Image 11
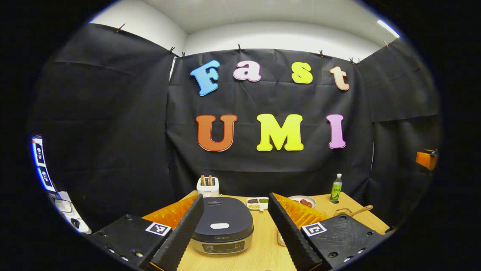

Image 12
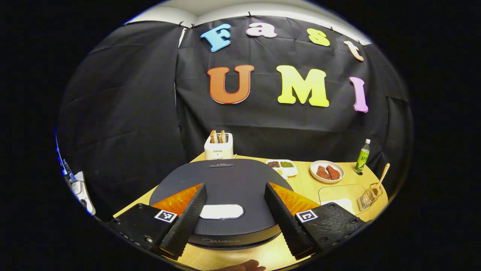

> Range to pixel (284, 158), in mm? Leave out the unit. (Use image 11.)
935
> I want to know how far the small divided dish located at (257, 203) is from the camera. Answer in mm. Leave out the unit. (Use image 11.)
739
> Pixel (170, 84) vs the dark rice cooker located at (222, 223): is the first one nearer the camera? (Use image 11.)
No
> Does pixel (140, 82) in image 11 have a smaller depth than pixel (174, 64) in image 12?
No
